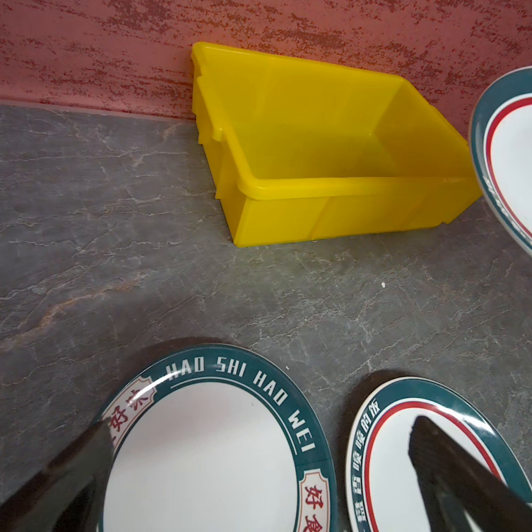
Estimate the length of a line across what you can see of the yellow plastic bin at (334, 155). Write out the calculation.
Real span ≈ 24.9 cm
Edges: (327, 64), (345, 235)
Span in pixels = √((345 − 327)² + (235 − 64)²) = 172 px
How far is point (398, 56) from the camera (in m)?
0.48
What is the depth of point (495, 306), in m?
0.41
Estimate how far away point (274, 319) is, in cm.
30.8
